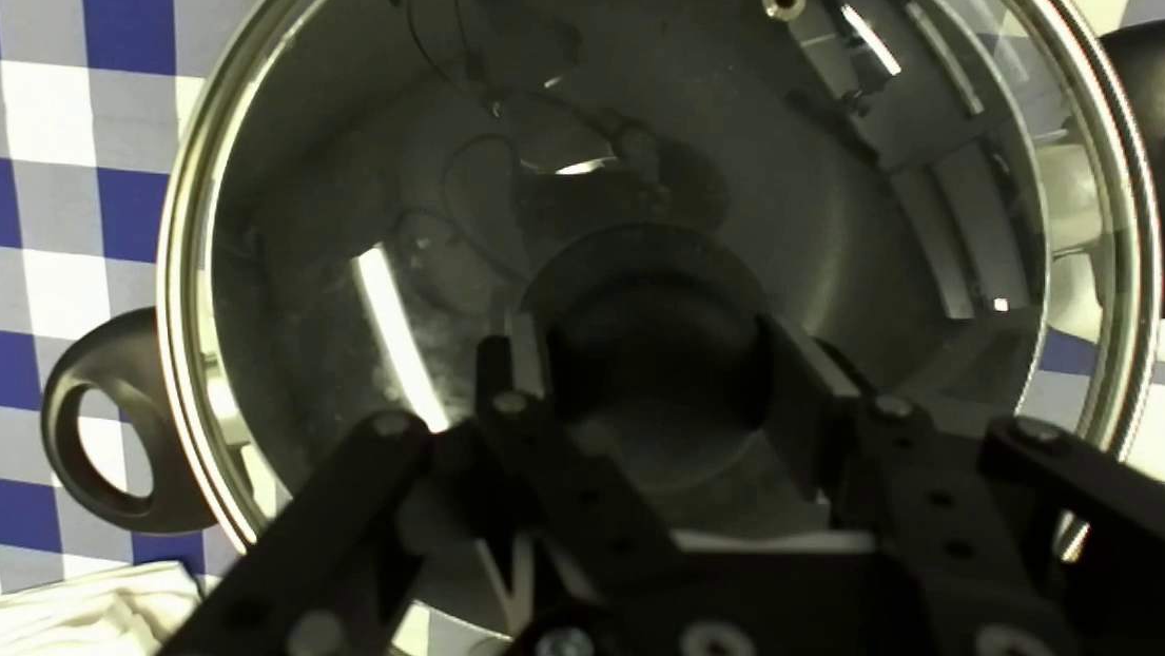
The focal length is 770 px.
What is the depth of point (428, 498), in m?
0.11
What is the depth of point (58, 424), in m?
0.26
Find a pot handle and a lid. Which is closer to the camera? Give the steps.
Pot handle: at (112, 359), depth ≈ 25.4 cm
Lid: at (769, 95), depth ≈ 19.6 cm
Compare the depths: 19.6 < 25.4
Answer: lid
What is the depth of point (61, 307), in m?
0.37
